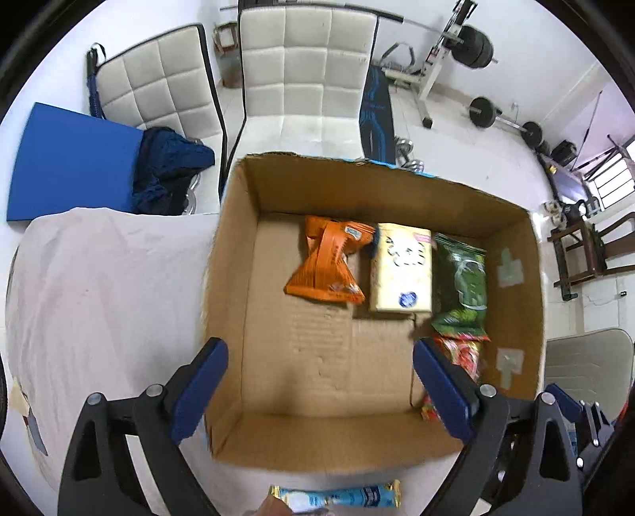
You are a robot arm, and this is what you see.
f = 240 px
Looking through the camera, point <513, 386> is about 20.2 cm away.
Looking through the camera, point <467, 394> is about 6.5 cm away.
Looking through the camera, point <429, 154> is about 127.5 cm away.
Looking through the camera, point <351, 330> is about 26.9 cm away.
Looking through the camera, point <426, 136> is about 131.8 cm away.
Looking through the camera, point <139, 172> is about 54.4 cm away.
